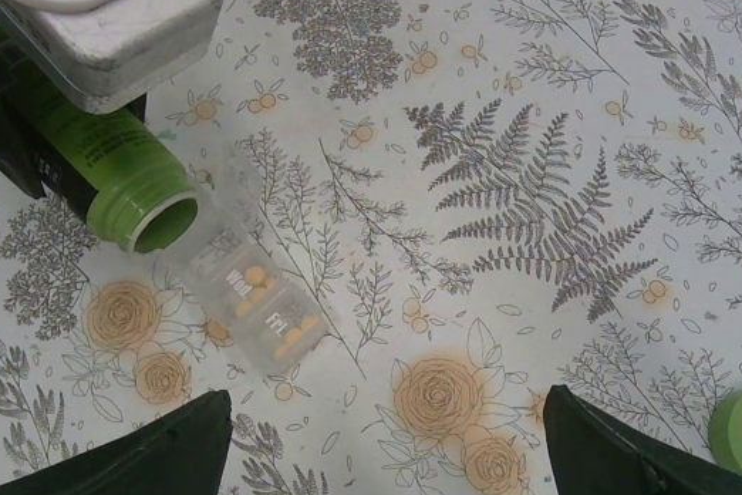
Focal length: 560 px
How much left-right adjustment before the fingers are lined up with the green pill bottle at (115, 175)? No need to be exact. Say it as you would aloud.
left by eleven centimetres

Along the line the hand is pointing, how far ahead of the fingertips does the green pill bottle lie? No need to be exact. Say it as you would aloud.
eleven centimetres

